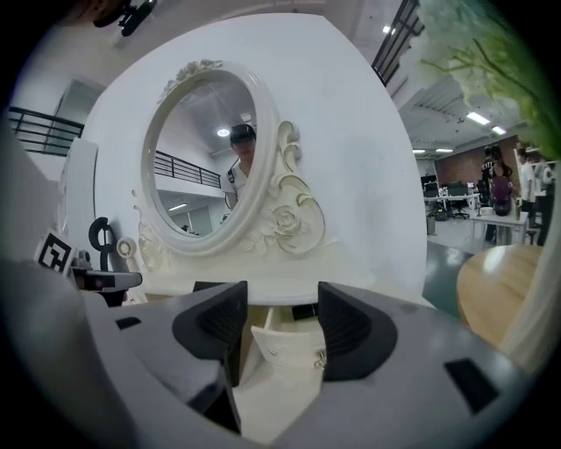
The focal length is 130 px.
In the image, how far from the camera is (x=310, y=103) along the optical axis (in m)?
0.27

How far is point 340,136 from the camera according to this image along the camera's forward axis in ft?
0.90

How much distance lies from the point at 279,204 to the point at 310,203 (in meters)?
0.07

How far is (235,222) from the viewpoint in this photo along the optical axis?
0.912 ft

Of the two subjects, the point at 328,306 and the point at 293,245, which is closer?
the point at 328,306

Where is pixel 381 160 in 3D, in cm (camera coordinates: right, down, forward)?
(25.1, -15.6, 27.2)

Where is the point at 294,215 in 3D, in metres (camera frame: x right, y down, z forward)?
(0.024, -0.015, 0.267)

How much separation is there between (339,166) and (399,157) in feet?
0.61

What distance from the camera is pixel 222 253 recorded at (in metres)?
0.30

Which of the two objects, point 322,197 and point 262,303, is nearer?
point 262,303

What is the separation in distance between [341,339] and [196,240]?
345 mm

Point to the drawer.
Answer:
(285, 345)

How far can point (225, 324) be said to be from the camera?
6.3 centimetres

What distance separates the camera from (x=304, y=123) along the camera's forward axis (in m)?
0.28

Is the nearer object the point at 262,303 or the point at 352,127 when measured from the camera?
the point at 262,303

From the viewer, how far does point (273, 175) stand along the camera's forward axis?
268 mm

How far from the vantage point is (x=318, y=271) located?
0.28 metres

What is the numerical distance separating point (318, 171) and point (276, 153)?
0.10m
